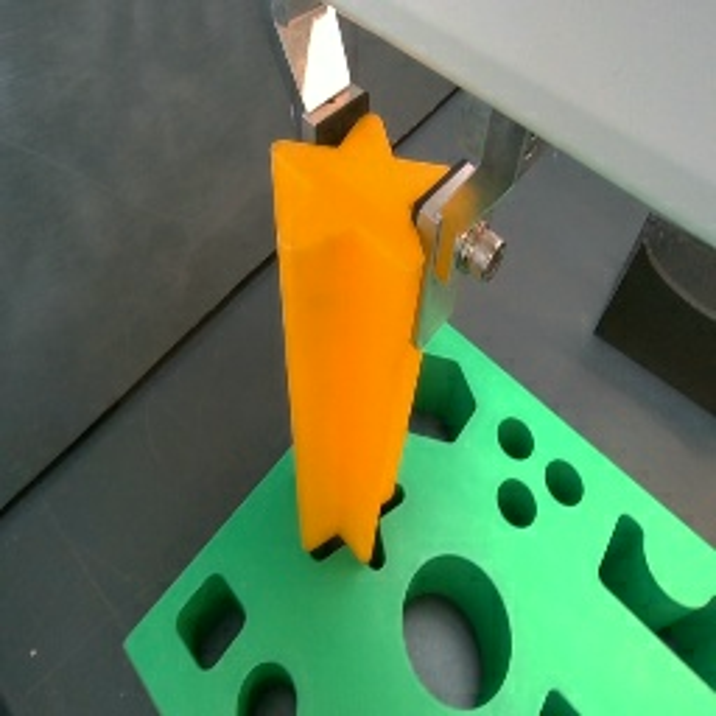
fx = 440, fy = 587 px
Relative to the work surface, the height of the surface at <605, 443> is 0 millimetres.
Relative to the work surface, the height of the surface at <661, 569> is 49 millimetres.
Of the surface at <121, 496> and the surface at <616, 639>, the surface at <616, 639> is higher.
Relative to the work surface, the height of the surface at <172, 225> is 51 millimetres.
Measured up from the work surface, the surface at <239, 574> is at 49 millimetres.
